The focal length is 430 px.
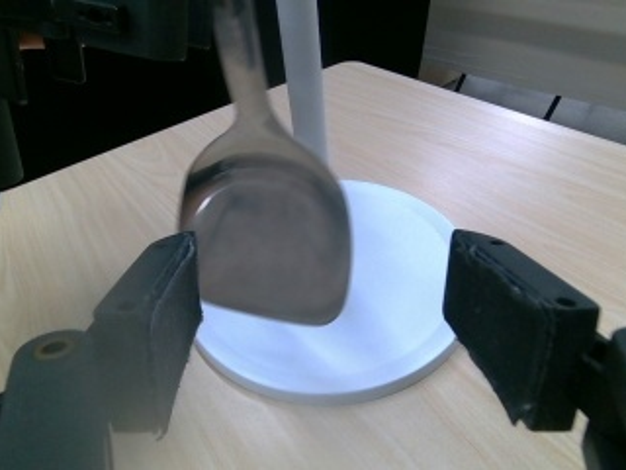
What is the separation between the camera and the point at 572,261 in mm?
313

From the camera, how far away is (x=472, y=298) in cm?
9.0

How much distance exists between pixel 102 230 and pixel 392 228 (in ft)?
0.864

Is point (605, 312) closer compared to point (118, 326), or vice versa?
point (118, 326)

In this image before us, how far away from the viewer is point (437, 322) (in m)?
0.267

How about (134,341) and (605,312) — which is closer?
(134,341)

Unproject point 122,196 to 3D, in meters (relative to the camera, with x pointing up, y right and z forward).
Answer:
(0.040, -0.198, 0.427)

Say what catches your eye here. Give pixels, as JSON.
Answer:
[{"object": "blade", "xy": [272, 235]}]

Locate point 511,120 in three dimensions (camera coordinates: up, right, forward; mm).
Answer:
(124, 214, 475)

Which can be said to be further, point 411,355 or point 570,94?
point 570,94

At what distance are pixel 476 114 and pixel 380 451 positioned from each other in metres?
0.397

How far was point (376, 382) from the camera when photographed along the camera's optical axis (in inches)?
9.38

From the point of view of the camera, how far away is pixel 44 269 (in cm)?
35.2

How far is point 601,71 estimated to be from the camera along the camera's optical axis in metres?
1.353

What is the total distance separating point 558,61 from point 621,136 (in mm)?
460

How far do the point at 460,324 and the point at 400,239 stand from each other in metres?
0.234

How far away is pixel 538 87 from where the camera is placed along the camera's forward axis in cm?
151.9

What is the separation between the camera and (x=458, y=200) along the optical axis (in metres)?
0.376
